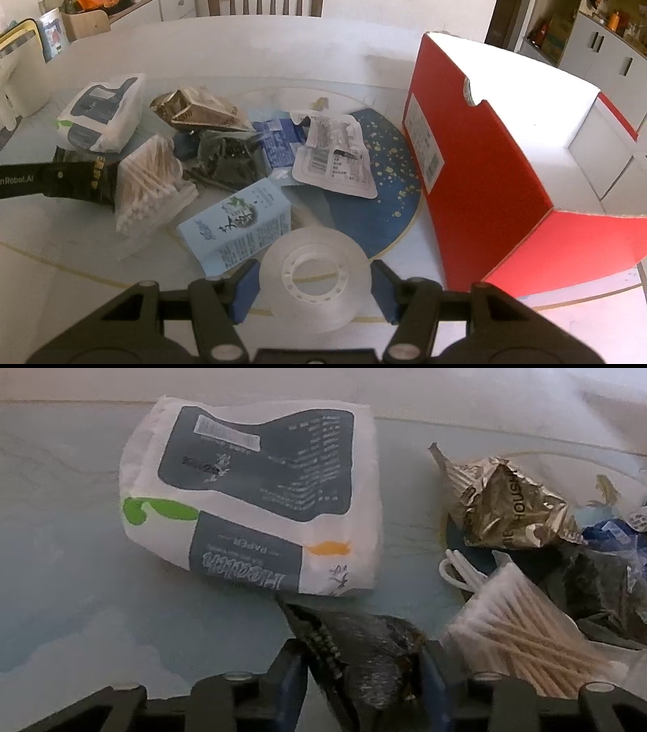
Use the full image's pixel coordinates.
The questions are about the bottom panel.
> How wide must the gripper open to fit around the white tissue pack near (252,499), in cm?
The white tissue pack near (252,499): about 11.1cm.
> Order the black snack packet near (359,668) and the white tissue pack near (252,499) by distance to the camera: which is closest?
The black snack packet is nearer.
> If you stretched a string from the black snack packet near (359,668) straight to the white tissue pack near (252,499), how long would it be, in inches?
~4.6in
